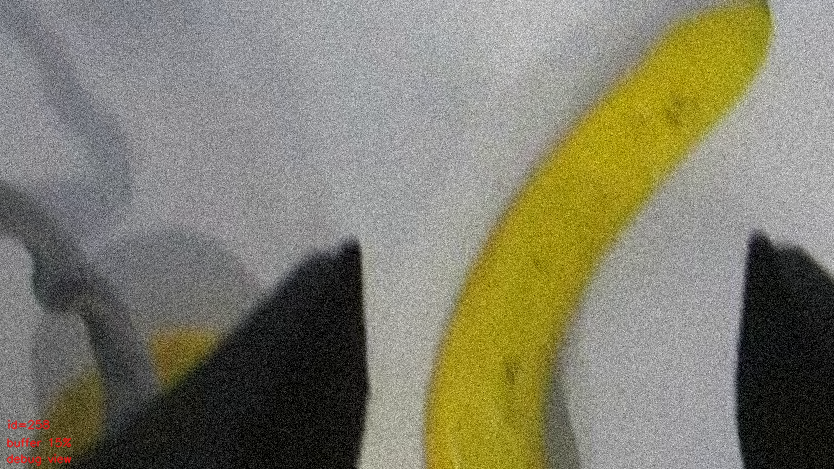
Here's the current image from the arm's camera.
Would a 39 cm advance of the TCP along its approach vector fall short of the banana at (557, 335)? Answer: Nope
